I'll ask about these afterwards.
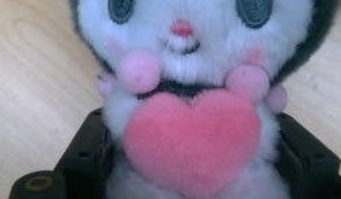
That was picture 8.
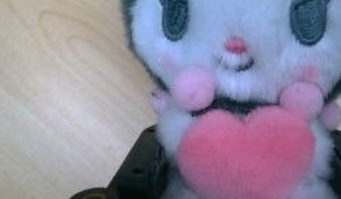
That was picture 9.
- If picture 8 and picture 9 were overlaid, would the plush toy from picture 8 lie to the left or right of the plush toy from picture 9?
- Left
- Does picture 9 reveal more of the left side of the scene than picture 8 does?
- Yes
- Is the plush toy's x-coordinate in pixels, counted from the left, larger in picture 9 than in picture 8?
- Yes
